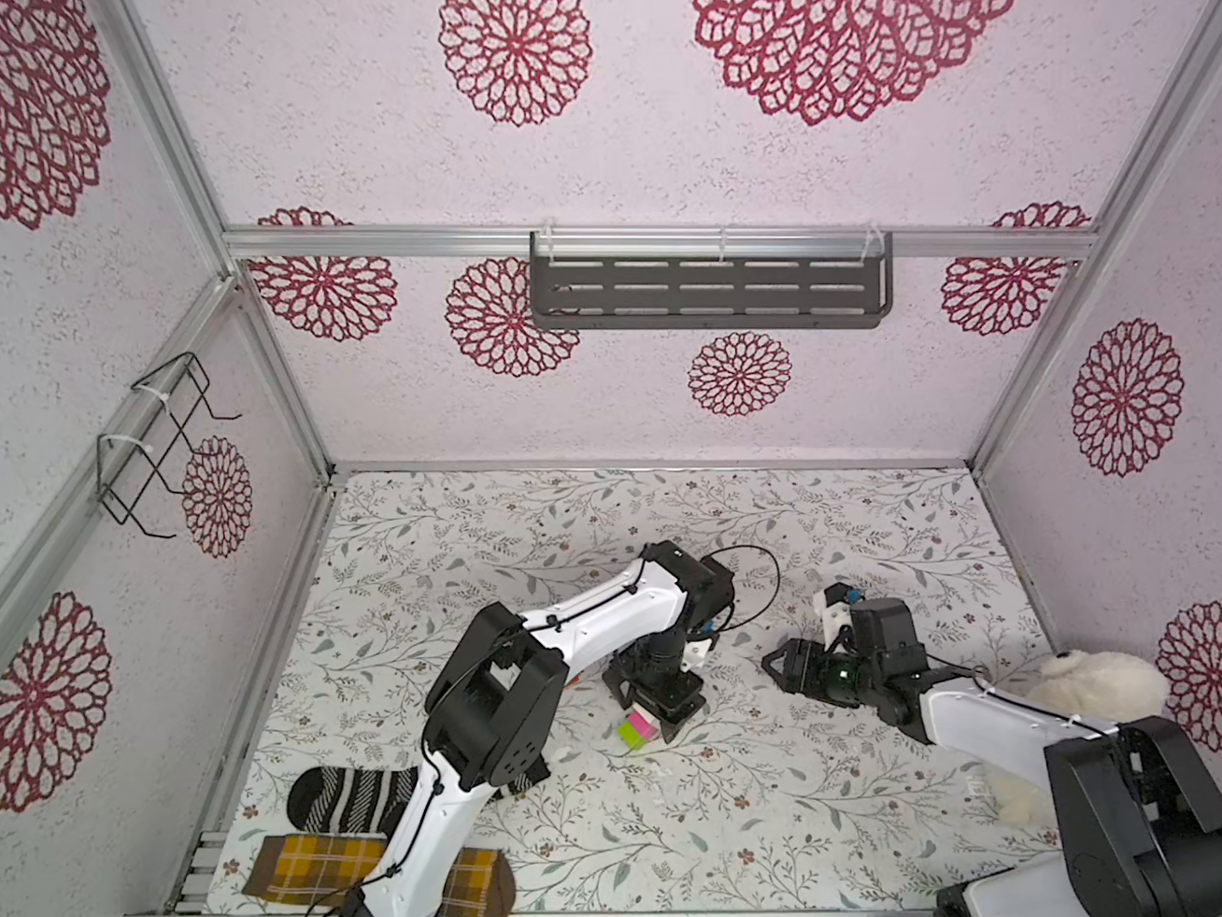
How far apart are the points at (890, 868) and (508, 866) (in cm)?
45.1
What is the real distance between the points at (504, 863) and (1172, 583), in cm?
88.2
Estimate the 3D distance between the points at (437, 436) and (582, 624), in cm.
73.9
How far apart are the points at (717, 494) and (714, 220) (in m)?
0.45
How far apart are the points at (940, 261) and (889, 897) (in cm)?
84.1
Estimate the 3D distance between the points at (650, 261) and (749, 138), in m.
0.19
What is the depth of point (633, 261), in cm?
97.2
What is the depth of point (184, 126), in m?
0.85
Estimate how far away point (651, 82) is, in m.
0.81
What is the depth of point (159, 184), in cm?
86.6
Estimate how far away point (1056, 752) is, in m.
0.48
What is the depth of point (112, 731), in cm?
77.2
